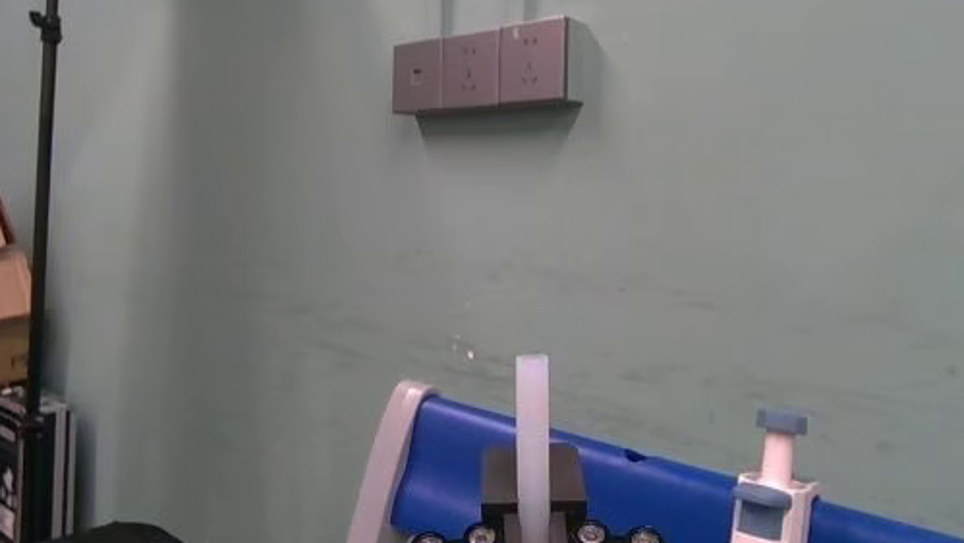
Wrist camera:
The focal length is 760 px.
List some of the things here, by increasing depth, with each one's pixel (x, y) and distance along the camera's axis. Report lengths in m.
- purple wall socket: [534, 55], 0.811 m
- purple wall socket: [470, 62], 0.869 m
- purple wall socket: [418, 64], 0.924 m

